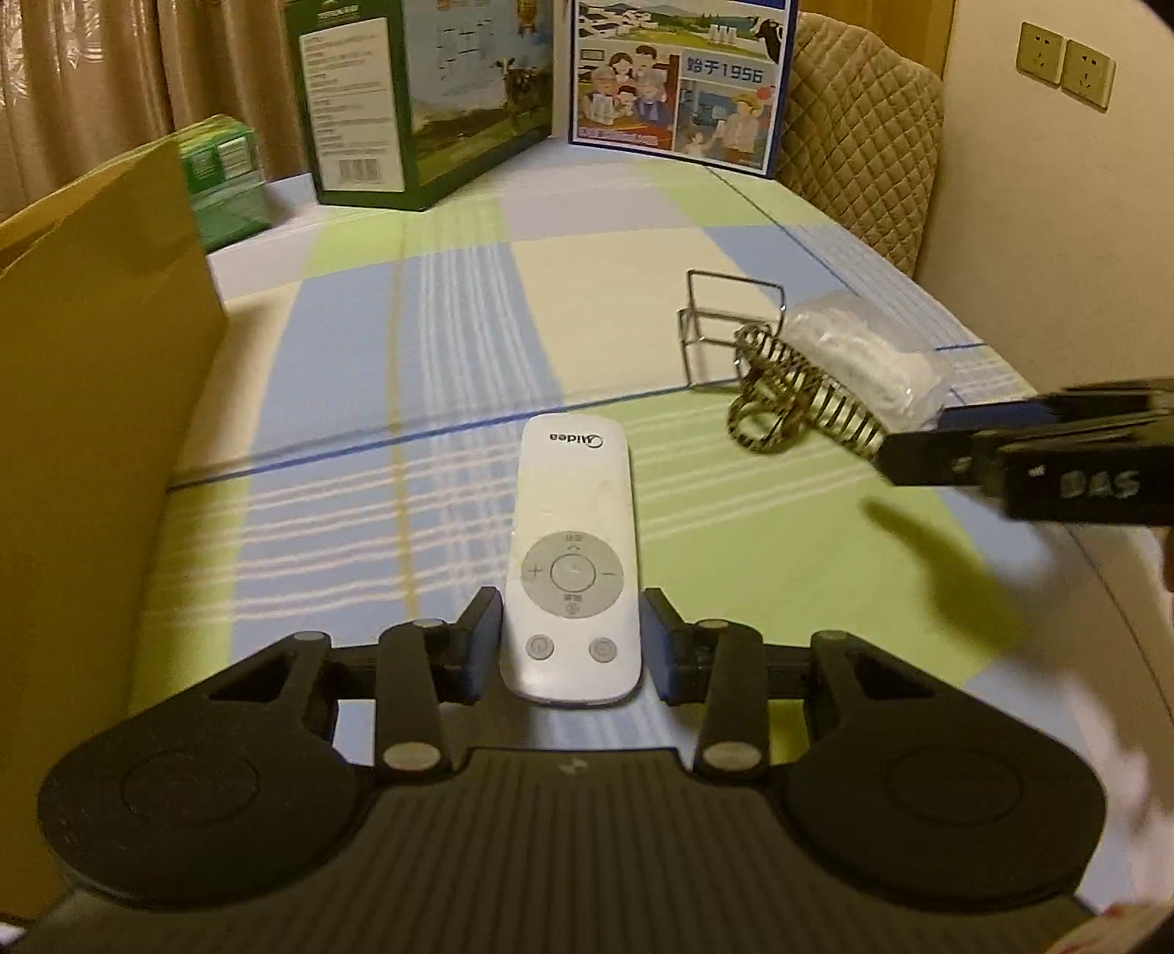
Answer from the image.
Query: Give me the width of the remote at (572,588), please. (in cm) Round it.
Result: Close to 4 cm.
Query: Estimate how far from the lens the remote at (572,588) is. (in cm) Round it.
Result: 16 cm, roughly.
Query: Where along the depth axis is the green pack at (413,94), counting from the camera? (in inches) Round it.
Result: About 13 in.
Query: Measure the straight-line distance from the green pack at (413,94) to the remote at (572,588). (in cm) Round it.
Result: I get 37 cm.
